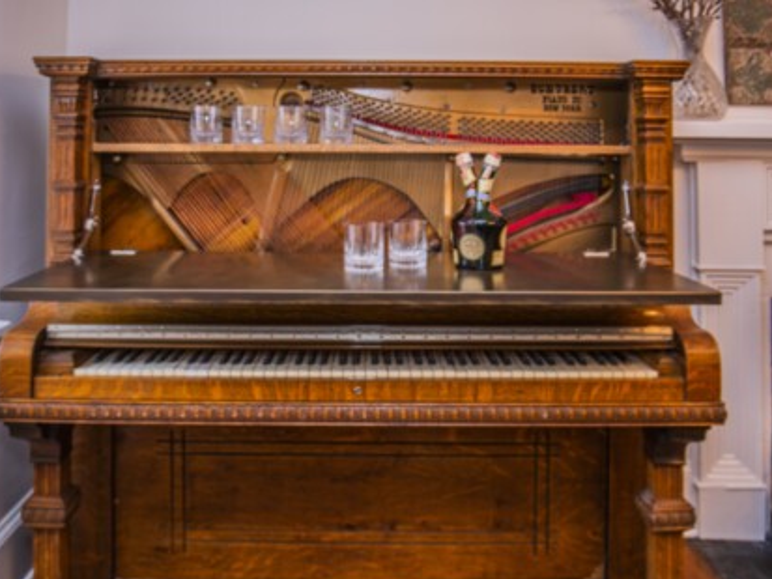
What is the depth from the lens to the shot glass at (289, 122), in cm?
256.1
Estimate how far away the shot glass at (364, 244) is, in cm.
231.2
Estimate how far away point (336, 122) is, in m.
2.561
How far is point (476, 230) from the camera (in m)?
2.314
